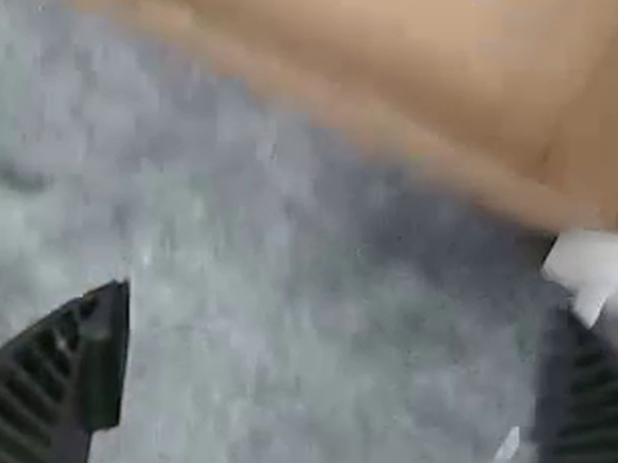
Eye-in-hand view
What's the 3D distance pixel <269, 170> to pixel <540, 51>?
A: 314 millimetres
B: 31 millimetres
C: 145 millimetres
D: 67 millimetres

D: 67 millimetres

What's the 3D distance pixel <330, 273> to pixel <21, 425>?
A: 176 millimetres
B: 110 millimetres

B: 110 millimetres

What's the 3D distance pixel <556, 89> to pixel <396, 340>?
A: 39 millimetres
B: 67 millimetres

B: 67 millimetres

In this image, which is closer: pixel <396, 340> or pixel <21, 425>?
A: pixel <396, 340>
B: pixel <21, 425>

B: pixel <21, 425>

